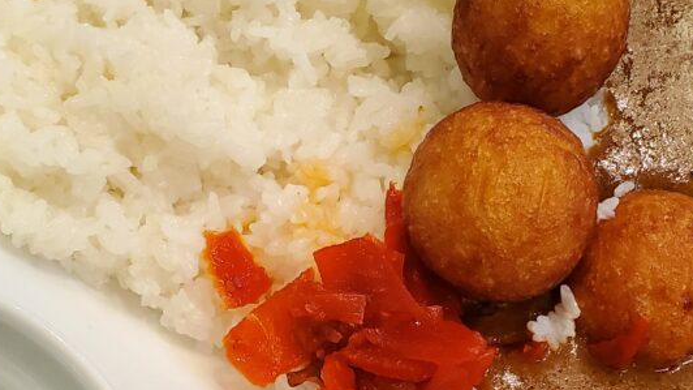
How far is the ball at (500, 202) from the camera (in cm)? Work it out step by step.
Endpoints: (500, 102), (500, 302)
Physical span ~ 4.4 cm
Span in pixels = 302 - 102 = 200 px
Focal length ~ 1250 px
Depth = focal length * physical span / span in pixels = 1250 * 4.4 / 200 = 27.5 cm
